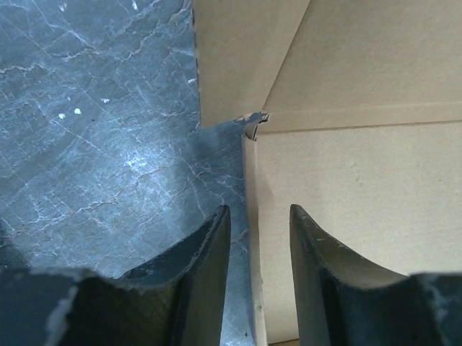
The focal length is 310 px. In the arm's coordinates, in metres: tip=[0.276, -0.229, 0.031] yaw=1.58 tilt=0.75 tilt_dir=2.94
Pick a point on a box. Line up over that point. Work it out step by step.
Box: pixel (406, 90)
Where the gripper would land: (252, 202)
Gap right in the image: about 0.056 m
Gap up in the image: about 0.054 m
Image right, in the arm's axes = (cos(yaw), sin(yaw)) = (cos(1.58), sin(1.58)) = (-0.009, 1.000)
Image up, in the arm's axes = (-sin(yaw), cos(yaw)) = (-1.000, -0.009)
Move = gap right * image right + gap up * image up = 0.056 * (-0.009, 1.000) + 0.054 * (-1.000, -0.009) = (-0.055, 0.056) m
Goal = tip + move = (0.276, -0.229) + (-0.055, 0.056) = (0.221, -0.173) m
Distance to move = sqrt((-0.055)^2 + 0.056^2) = 0.078 m
Already lined up (within 0.02 m)? 0.078 >= 0.02, so no
